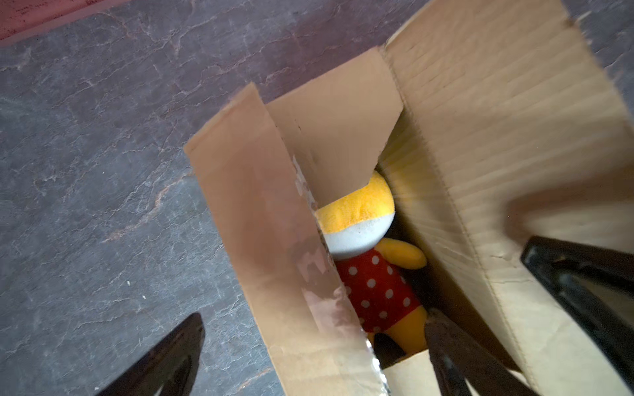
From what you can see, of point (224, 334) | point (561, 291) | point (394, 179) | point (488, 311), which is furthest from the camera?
point (224, 334)

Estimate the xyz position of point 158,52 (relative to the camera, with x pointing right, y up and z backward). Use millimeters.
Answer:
(-220, 190, -315)

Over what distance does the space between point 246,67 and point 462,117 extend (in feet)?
0.934

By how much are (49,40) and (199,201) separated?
0.324m

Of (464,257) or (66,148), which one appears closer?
(464,257)

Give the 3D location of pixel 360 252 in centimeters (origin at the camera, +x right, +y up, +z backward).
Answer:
(4.4, -5.0, -21.2)

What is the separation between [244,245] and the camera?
0.425 ft

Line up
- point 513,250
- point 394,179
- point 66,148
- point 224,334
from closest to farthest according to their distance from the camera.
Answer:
point 513,250 → point 394,179 → point 224,334 → point 66,148

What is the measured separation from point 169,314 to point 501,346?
361 millimetres

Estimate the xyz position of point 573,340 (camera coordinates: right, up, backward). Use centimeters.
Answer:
(12.3, -6.4, -10.6)

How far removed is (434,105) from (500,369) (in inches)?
4.26

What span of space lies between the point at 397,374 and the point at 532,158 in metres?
0.120

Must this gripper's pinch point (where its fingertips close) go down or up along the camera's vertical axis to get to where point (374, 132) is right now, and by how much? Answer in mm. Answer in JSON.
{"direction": "up", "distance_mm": 85}

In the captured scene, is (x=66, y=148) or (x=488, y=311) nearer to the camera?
(x=488, y=311)

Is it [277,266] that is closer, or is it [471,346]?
[471,346]

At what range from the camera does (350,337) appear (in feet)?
0.356

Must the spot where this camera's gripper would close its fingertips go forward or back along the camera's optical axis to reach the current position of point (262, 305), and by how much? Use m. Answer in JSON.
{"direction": "forward", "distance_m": 0.035}

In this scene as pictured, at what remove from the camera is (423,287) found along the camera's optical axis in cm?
23.3

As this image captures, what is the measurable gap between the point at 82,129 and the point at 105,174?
0.071m

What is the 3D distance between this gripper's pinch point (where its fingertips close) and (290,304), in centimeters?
3.1

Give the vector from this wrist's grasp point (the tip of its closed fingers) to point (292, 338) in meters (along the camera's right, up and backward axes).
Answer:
(-0.012, -0.023, -0.029)

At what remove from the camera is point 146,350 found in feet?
1.002

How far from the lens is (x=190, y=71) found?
0.311 metres

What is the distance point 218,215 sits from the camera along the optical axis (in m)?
0.134

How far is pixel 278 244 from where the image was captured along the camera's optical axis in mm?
122

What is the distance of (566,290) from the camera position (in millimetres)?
87

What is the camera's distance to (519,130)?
102mm
